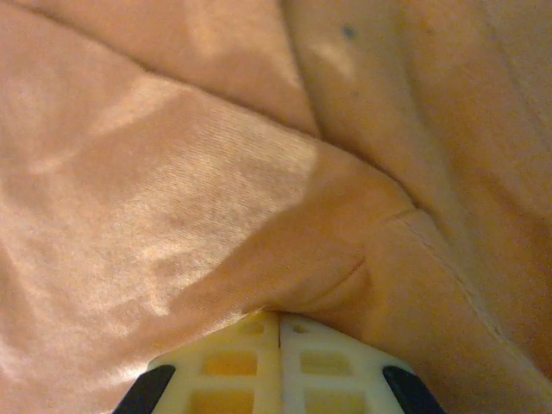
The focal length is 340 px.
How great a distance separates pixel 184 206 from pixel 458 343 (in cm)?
7.0

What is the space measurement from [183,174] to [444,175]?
6.2 centimetres

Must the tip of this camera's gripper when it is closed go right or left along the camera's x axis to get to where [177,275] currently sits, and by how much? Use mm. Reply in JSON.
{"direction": "left", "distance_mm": 27}

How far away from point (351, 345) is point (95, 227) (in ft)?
0.246

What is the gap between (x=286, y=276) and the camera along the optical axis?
82mm

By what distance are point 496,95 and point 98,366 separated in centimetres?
12.7

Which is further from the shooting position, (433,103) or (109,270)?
(109,270)

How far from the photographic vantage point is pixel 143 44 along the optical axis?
3.33 inches

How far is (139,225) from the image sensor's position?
0.090 metres

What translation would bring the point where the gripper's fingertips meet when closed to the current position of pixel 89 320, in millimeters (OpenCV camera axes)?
(-55, 0, 4)

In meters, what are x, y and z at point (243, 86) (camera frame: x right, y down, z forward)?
(-0.007, -0.029, 0.080)

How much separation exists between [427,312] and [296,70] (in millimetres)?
62

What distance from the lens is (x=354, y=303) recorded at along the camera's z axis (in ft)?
0.266

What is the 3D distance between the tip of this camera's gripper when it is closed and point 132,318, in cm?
4.2

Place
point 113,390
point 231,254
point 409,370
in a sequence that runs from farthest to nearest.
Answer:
point 113,390
point 231,254
point 409,370

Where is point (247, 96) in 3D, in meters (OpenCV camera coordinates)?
(-0.006, -0.026, 0.081)

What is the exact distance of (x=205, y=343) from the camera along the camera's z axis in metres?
0.072

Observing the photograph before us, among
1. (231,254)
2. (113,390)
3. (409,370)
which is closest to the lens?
(409,370)

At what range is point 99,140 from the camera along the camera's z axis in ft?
0.300

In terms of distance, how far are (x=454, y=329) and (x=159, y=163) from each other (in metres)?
0.079

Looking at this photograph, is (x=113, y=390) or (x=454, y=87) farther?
(x=113, y=390)

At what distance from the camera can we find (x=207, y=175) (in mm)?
83

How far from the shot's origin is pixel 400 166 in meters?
0.075

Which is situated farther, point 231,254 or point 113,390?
point 113,390

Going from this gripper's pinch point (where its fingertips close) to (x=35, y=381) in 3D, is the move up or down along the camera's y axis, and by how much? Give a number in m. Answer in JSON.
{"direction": "down", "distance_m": 0.023}

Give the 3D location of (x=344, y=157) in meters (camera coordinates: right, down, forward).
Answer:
(0.016, -0.011, 0.075)

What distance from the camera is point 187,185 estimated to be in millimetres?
84
